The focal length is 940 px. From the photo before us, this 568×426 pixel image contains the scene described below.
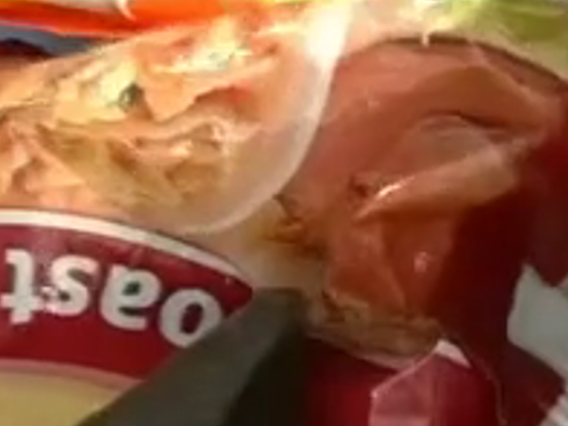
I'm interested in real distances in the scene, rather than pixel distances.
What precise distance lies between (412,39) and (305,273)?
27mm

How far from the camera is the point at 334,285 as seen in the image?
97 mm

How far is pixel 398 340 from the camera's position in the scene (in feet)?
0.309

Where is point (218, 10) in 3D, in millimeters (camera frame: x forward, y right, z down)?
(126, -8, -27)

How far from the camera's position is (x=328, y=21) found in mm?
97

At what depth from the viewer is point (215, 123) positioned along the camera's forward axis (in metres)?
0.100

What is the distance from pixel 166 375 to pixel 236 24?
0.137 feet

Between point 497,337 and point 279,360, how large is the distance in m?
0.022

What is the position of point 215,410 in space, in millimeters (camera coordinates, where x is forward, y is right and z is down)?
(77, -5, 16)

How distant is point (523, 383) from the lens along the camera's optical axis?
96 millimetres

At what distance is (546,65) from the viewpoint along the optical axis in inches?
3.55

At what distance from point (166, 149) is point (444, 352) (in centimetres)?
3.7

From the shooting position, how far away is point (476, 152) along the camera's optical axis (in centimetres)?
9.1

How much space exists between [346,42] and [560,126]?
2.3 centimetres

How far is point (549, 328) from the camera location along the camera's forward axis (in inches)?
3.76

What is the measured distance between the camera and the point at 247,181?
0.098 m

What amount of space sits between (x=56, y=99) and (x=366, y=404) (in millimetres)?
51

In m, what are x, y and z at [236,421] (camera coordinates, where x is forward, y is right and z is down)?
(0.078, -0.004, 0.017)
